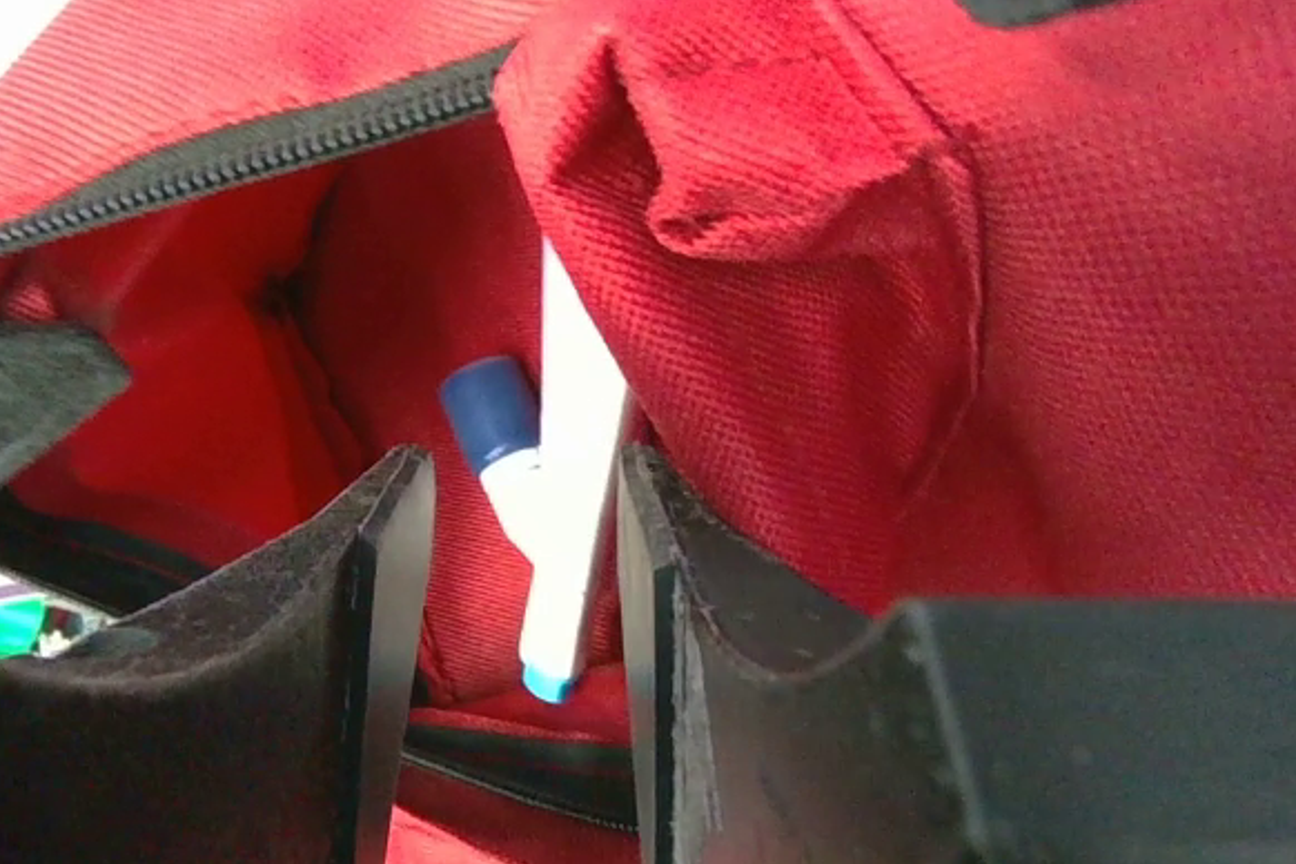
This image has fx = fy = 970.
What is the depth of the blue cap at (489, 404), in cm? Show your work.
True size ~ 2.4 cm
Endpoints: (471, 363), (511, 452)
Size in pixels = sqrt((511 - 471)**2 + (452 - 363)**2) = 98 px
Depth = focal length * true size / size in pixels = 970 * 2.4 / 98 = 23.8 cm
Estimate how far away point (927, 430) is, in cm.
12.9
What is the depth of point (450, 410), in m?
0.23
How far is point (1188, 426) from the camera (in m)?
0.08
